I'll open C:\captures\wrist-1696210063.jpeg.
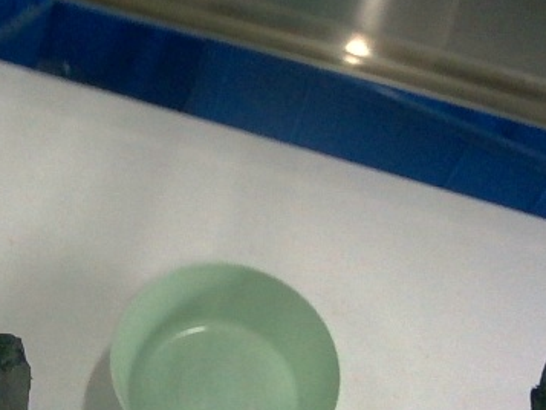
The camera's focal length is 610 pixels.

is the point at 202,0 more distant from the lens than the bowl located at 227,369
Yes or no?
Yes
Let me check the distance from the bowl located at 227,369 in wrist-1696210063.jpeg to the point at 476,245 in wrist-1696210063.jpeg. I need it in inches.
About 9.2 in apart.
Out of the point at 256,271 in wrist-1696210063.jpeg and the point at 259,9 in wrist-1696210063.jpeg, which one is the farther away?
Farther: the point at 259,9 in wrist-1696210063.jpeg
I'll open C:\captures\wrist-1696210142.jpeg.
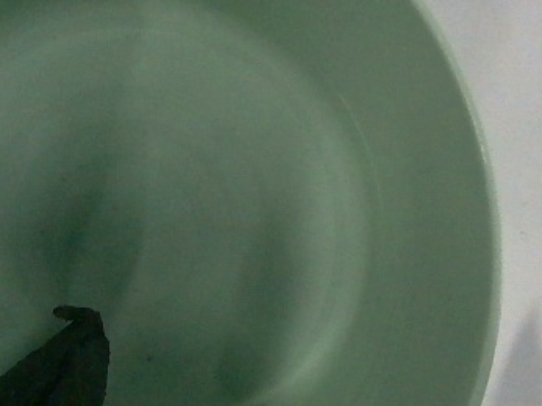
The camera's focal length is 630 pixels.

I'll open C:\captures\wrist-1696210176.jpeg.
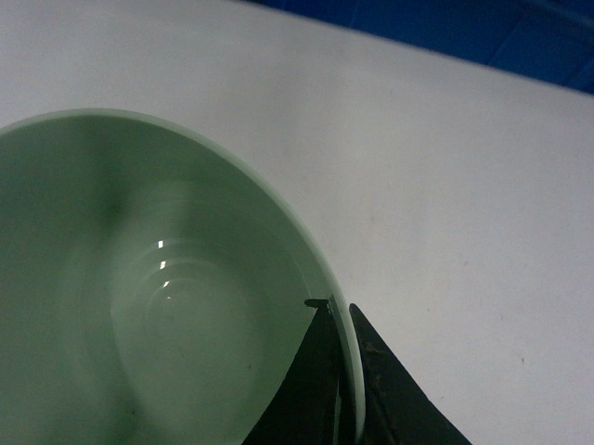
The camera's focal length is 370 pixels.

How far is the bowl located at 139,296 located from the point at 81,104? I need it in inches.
Estimated: 6.5 in.
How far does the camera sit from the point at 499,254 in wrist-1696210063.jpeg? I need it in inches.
That's 19.1 in.
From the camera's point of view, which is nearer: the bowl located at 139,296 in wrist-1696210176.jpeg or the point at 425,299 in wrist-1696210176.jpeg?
That would be the bowl located at 139,296 in wrist-1696210176.jpeg.
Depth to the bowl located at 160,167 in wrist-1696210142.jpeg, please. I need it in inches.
It's about 4.9 in away.
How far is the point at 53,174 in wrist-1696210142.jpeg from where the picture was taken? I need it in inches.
Close to 4.8 in.
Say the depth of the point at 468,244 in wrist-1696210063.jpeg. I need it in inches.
The depth is 19.0 in.
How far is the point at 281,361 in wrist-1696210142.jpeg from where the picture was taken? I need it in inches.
4.9 in from the camera.
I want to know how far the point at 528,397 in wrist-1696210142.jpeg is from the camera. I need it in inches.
4.9 in, roughly.
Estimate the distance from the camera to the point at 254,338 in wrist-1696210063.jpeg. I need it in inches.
That's 14.5 in.
